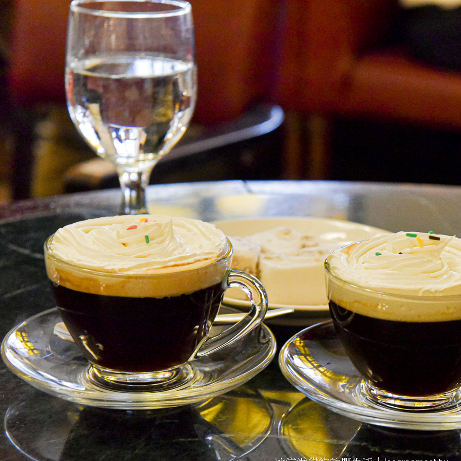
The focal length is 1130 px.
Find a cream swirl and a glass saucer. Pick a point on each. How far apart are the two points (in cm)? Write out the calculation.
Cream swirl: at (139, 244), depth ≈ 54.6 cm
Glass saucer: at (347, 389), depth ≈ 54.9 cm
Difference in the image plane ≈ 12.3 cm
Depth difference = 54.9 - 54.6 = 0.3 cm
Total distance = √(difference in the image plane² + depth difference²) = √(12.3² + 0.3²) = 12.3 cm
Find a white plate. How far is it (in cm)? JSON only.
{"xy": [306, 228], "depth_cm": 76.8}
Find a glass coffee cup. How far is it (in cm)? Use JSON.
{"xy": [426, 317], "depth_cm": 51.6}
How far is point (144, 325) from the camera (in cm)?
53.5
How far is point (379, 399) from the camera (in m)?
0.543
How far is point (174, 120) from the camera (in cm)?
76.5
